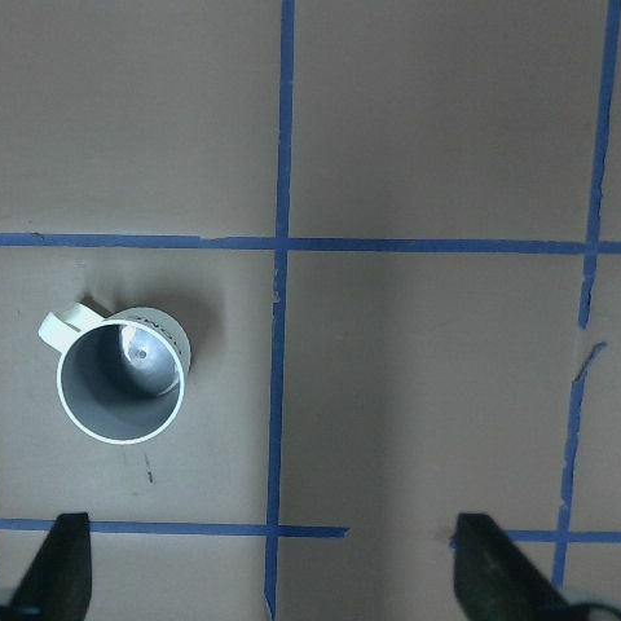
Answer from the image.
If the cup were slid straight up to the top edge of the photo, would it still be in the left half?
yes
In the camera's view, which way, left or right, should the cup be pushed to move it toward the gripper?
right
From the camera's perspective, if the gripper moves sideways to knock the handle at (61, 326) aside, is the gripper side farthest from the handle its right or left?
right
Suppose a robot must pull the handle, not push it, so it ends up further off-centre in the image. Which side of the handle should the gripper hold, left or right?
left
